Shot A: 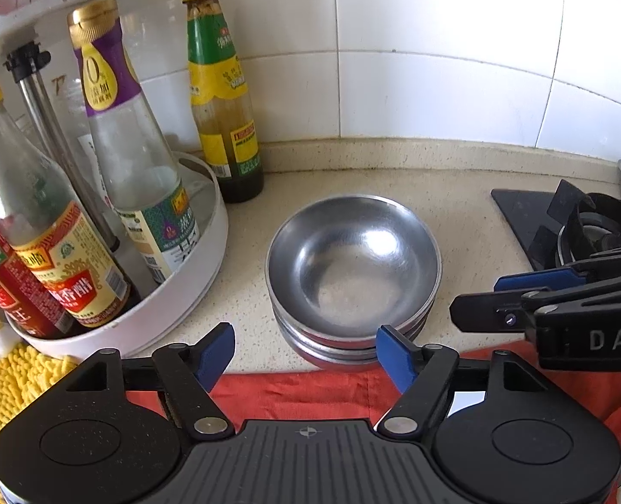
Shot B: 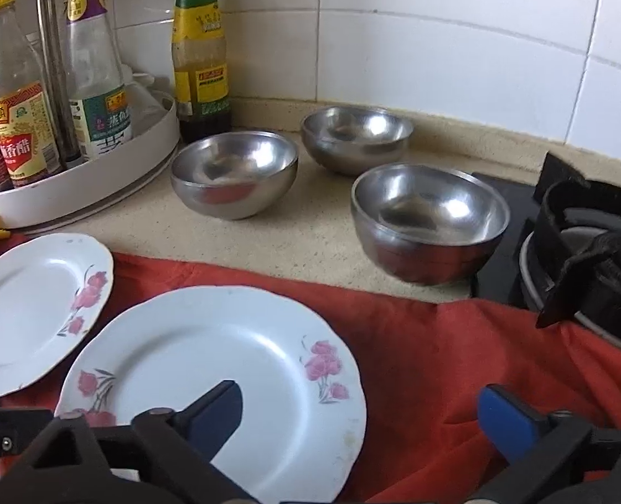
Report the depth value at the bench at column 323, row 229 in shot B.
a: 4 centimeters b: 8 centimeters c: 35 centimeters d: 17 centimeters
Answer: c
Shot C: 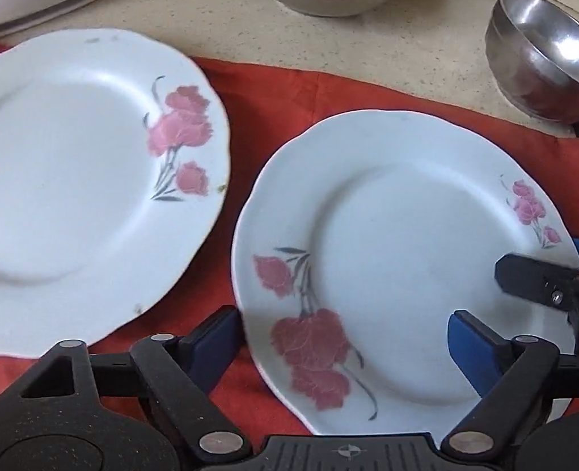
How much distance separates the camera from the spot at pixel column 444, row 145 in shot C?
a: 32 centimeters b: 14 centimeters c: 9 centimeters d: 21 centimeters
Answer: d
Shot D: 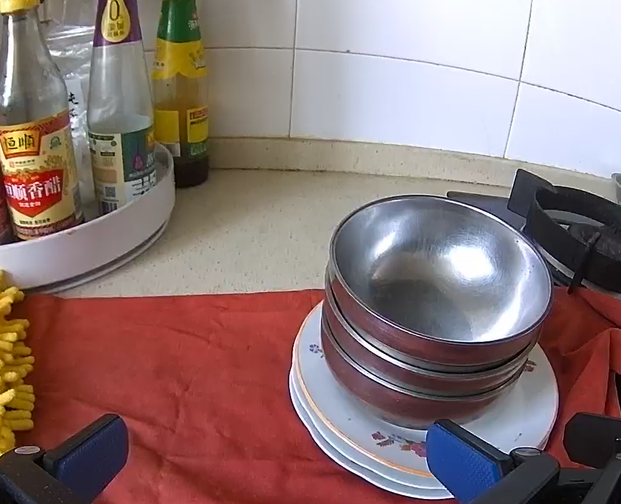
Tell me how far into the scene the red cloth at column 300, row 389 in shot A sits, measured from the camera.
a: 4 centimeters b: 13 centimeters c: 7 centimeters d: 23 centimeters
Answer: d
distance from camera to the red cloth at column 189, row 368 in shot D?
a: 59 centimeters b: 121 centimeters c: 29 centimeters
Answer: c
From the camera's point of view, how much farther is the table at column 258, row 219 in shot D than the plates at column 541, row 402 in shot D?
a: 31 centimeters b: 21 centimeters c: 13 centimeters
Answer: b
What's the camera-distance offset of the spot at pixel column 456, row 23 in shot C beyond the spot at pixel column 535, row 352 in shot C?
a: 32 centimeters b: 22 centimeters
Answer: b
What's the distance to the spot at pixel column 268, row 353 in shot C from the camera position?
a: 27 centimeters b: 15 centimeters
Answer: b
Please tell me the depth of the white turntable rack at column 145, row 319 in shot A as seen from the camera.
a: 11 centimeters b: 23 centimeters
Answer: b
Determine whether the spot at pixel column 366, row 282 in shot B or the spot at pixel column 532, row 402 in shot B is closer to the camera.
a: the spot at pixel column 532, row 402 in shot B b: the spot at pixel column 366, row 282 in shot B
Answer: a
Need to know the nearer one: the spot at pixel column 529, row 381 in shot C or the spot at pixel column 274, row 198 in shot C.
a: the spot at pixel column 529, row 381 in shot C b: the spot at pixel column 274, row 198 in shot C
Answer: a
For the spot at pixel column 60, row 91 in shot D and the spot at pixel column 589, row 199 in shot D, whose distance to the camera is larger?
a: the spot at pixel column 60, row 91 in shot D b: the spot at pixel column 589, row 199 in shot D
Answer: b
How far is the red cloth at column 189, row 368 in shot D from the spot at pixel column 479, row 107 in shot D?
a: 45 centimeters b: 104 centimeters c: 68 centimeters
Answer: a
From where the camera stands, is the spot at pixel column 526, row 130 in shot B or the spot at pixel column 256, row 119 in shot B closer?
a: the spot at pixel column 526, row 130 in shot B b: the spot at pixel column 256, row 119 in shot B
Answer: a
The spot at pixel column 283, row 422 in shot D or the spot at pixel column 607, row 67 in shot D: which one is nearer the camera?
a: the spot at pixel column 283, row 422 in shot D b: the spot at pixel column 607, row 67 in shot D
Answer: a
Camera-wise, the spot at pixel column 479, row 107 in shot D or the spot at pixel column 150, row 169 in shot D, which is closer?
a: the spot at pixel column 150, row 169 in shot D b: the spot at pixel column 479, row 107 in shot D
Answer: a
